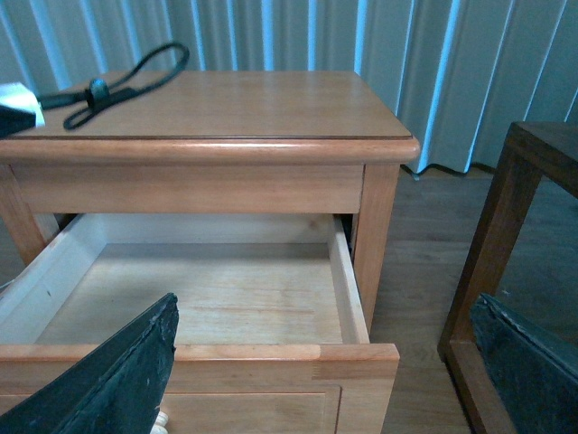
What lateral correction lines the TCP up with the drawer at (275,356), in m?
0.018 m left.

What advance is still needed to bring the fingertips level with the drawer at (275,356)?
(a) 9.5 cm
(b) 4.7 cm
a

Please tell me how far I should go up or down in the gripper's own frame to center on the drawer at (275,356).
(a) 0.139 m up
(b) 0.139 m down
b

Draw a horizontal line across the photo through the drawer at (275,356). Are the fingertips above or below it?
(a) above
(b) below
a

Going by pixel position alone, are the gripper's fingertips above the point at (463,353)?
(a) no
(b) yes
b

